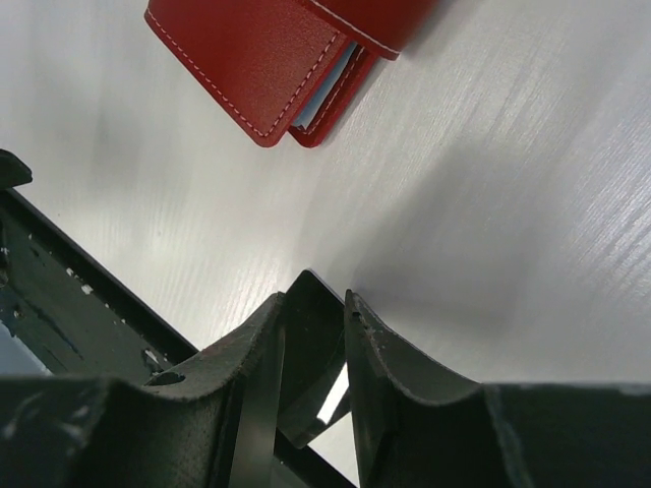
What's the camera depth reading for the point at (x=474, y=403)? Measure in mm. Answer: 35
Which is farther from the spot the photo was taken from, the point at (x=85, y=179) or the point at (x=459, y=117)? Answer: point at (x=85, y=179)
Report the depth value at the point at (x=473, y=45). Measure in mm. Answer: 105
How far does the point at (x=32, y=22) lie from the point of view of this shot? Measure in mm. Answer: 198
